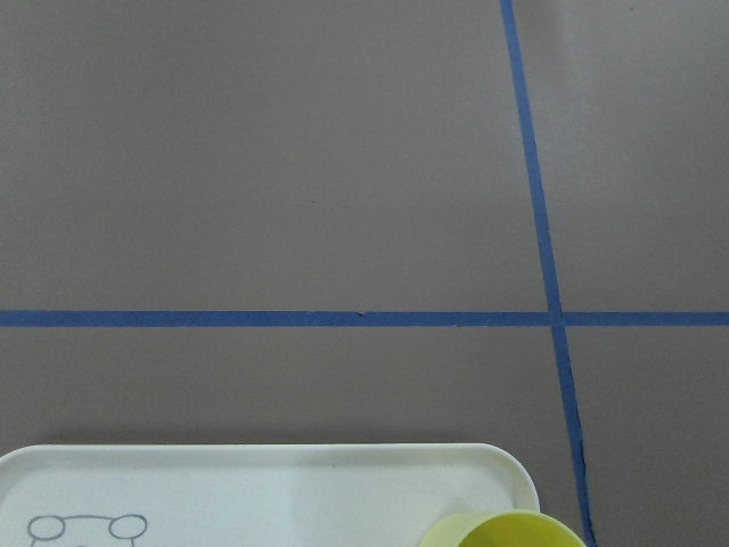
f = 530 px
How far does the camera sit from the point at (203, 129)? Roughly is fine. Approximately 37 centimetres.
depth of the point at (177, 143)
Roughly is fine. Approximately 36 centimetres.
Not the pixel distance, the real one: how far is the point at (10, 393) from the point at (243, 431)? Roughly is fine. Approximately 13 centimetres.
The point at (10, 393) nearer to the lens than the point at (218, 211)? Yes.
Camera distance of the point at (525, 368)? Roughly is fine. Approximately 34 centimetres.
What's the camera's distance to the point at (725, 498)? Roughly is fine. Approximately 33 centimetres.
